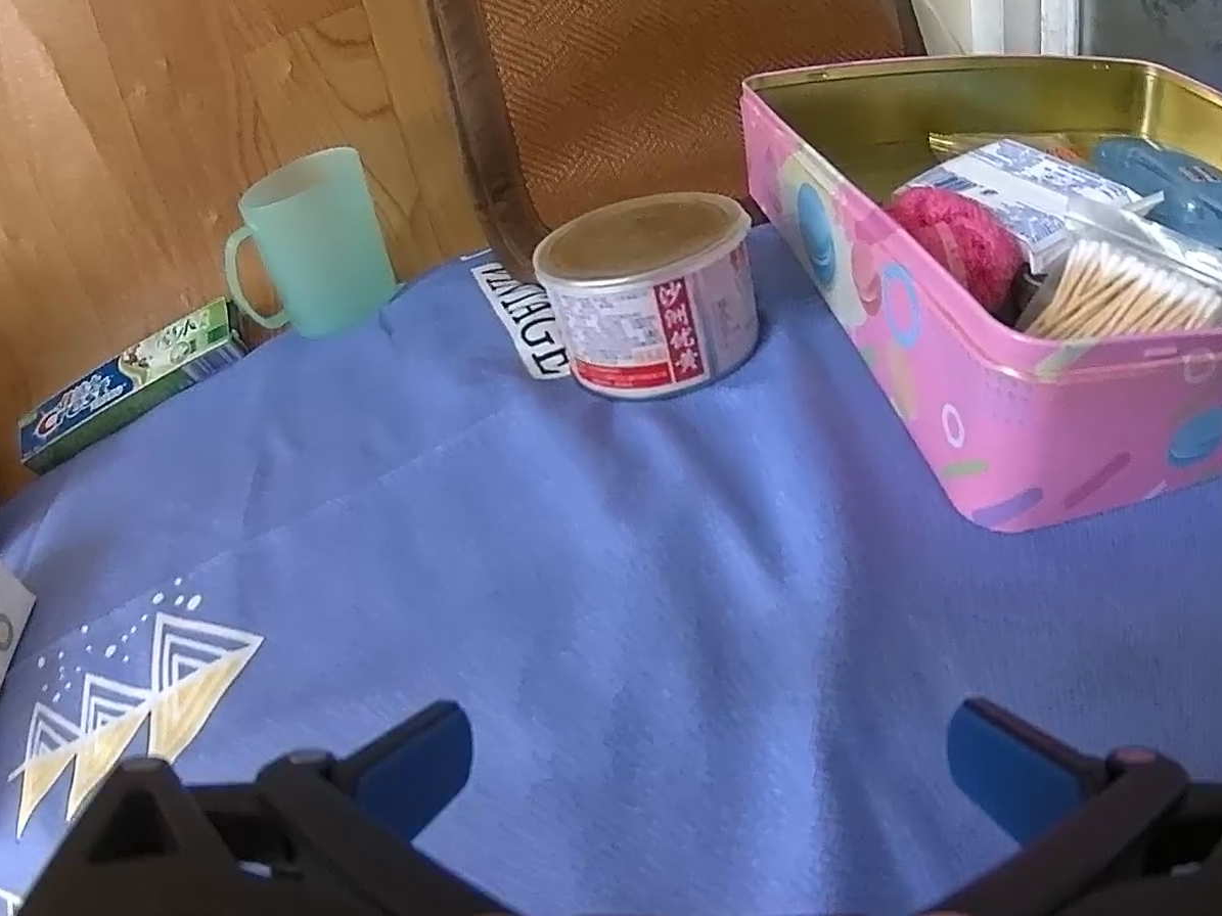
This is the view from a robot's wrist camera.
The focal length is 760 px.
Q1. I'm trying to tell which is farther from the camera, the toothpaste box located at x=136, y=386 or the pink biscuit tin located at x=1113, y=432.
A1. I think the toothpaste box.

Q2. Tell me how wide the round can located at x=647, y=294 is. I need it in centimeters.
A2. 7.5 cm

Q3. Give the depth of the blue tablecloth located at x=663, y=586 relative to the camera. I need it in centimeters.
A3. Close to 22.0 cm.

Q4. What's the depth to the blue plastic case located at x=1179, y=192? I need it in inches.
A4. Maybe 11.0 in.

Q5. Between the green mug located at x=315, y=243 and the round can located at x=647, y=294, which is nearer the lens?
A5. The round can sits closer.

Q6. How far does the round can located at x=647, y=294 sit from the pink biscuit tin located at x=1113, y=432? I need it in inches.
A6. Looks like 6.2 in.

